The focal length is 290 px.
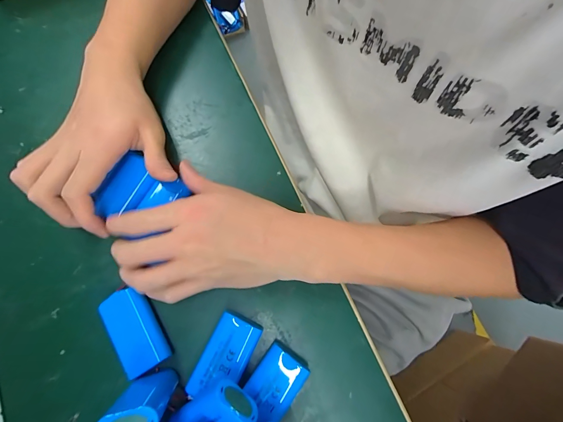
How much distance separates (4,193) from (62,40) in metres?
0.187

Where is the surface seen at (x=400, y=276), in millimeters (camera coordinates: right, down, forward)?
(96, 53, 235)

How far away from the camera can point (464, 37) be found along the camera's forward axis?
15.6 cm

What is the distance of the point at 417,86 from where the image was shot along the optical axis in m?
0.197

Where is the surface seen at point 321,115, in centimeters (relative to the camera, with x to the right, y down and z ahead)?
(3.8, -9.1, 28.0)

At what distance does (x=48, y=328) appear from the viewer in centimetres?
25.8

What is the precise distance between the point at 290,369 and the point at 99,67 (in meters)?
0.311

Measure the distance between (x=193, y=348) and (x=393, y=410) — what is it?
175 mm

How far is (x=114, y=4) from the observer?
0.289 meters

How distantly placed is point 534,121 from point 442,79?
0.184 feet

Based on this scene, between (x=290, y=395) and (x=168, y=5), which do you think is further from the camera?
(x=168, y=5)

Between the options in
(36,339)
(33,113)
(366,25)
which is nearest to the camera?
(366,25)

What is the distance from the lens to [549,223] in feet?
0.694

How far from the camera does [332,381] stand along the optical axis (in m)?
0.251

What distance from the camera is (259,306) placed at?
0.267 meters

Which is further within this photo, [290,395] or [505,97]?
[290,395]

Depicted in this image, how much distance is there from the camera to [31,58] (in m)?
0.332

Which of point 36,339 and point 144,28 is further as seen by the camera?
point 144,28

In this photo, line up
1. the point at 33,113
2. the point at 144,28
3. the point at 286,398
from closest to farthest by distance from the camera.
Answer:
the point at 286,398 → the point at 144,28 → the point at 33,113

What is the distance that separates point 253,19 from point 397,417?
0.400m

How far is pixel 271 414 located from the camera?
222 millimetres

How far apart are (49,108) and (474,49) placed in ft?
1.313

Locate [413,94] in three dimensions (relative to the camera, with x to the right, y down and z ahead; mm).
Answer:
(91, -80, 202)
